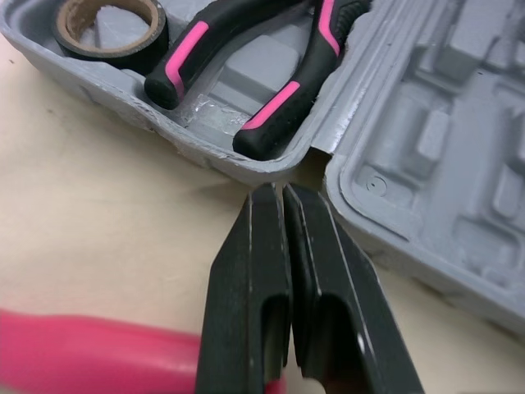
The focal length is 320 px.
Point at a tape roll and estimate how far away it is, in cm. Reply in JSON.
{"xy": [141, 55], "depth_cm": 12.8}
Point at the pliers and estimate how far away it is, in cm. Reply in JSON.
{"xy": [225, 18], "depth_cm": 13.2}
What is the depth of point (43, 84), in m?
0.14
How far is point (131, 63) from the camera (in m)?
0.13
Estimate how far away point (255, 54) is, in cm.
13.5
